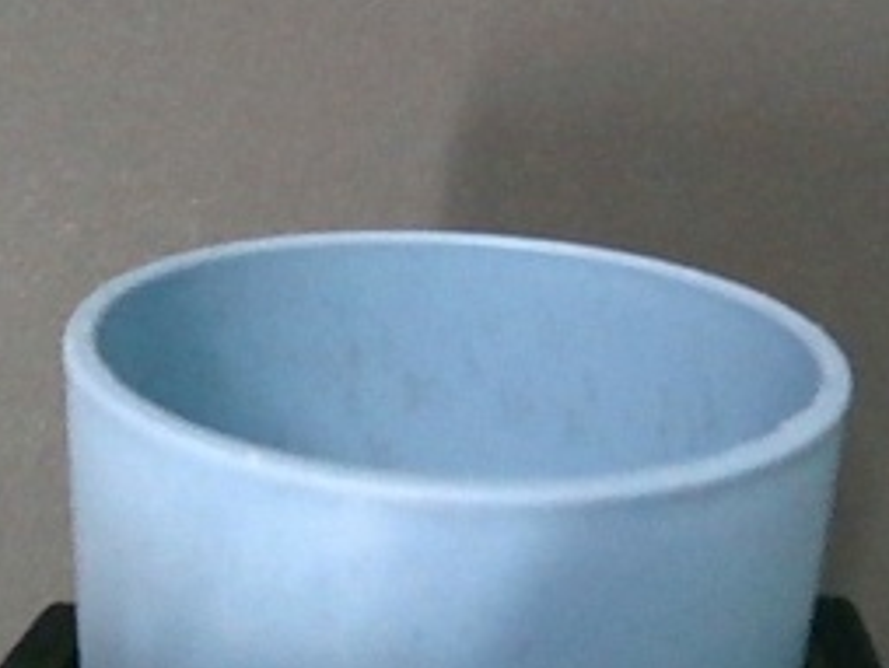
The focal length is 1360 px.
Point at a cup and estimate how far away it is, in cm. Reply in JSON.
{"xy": [449, 515], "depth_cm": 10.1}
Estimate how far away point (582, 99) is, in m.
0.207
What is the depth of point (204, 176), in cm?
21.1
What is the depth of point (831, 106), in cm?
20.5
